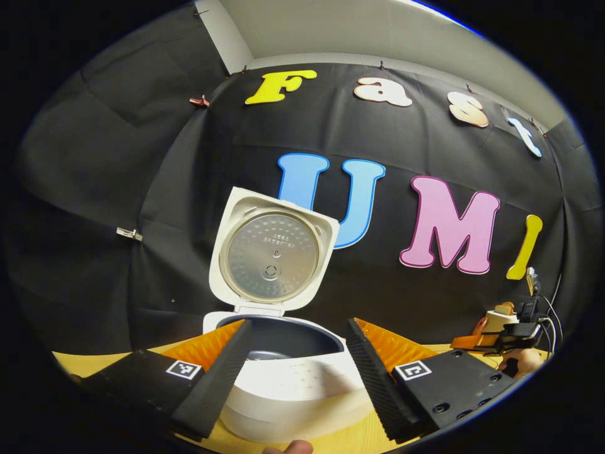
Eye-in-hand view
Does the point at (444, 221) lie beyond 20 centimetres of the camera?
yes
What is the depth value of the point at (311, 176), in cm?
61.2 centimetres
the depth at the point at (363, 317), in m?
0.565 metres
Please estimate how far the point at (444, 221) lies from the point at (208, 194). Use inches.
32.3 inches
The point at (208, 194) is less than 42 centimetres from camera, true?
no
